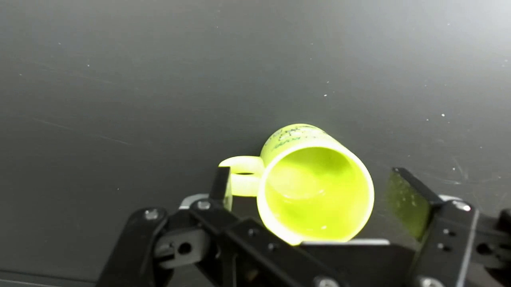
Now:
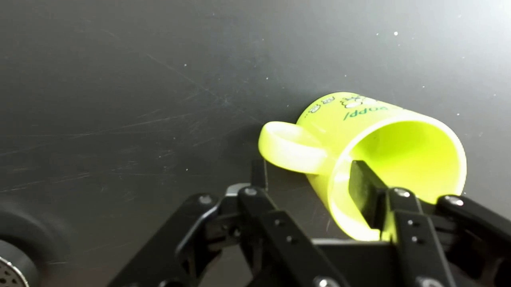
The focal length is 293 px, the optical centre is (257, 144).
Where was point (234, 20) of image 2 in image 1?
hidden
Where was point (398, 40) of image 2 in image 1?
[447, 119]
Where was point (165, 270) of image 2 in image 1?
on the gripper
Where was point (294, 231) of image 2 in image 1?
on the gripper
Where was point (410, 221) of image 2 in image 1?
on the gripper
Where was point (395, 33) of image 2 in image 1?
[442, 115]
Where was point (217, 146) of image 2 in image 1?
hidden
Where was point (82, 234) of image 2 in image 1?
out of view
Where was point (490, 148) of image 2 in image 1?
out of view
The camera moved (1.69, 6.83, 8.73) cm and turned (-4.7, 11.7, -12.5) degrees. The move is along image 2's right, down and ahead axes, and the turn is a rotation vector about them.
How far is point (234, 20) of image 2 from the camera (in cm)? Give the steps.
Match in image 1: hidden, so can't triangulate
Depth by eye ≈ 21.6 cm
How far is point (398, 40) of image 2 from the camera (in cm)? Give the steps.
Match in image 1: (447, 119)
Lens distortion: small
Without the rotation = (447, 119) rotated by (4.7, -11.7, 12.5) degrees = (375, 130)
Shift in y = 130 - 40 = 90 px
Pixels from centre = 130 - 144 = -14 px
Depth = (focal length * move down - pixels from centre * move ahead) / shift = (293 * 6.83 - (-14) * 8.73) / 90 = (2001.19 - (-122.22)) / 90 = 2123.41 / 90 = 23.6 cm
